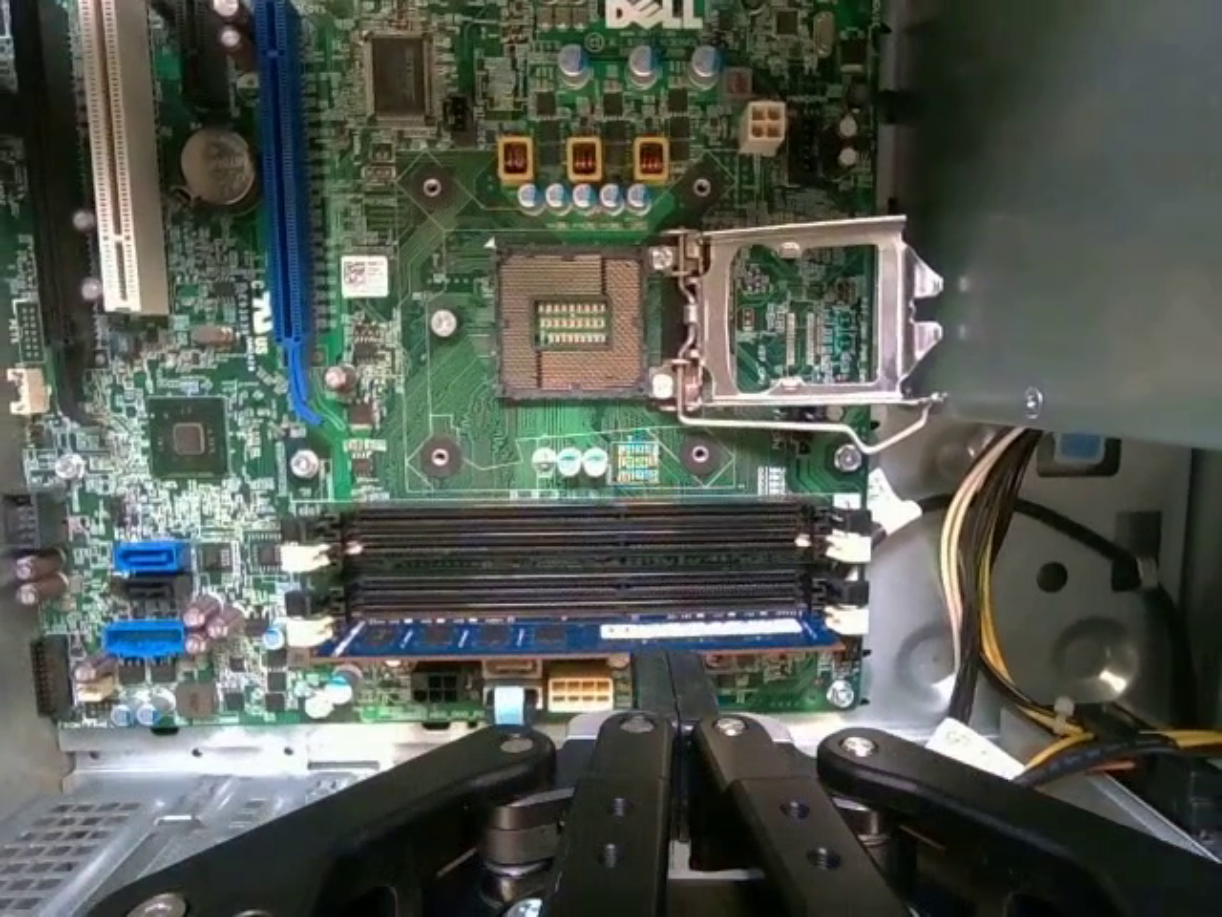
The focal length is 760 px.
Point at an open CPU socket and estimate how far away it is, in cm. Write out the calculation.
Pixel: (569, 321)
Edges: (570, 247), (570, 396)
Size in pixels = 396 - 247 = 149 px
True size ≈ 4.2 cm
Depth = focal length * true size / size in pixels = 760 * 4.2 / 149 = 21.4 cm
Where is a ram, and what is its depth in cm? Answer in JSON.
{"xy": [575, 633], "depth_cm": 20.2}
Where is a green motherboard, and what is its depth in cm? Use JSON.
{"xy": [461, 383], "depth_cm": 21.6}
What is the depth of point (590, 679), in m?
0.215
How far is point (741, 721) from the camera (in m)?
0.123
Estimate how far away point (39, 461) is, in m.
0.214
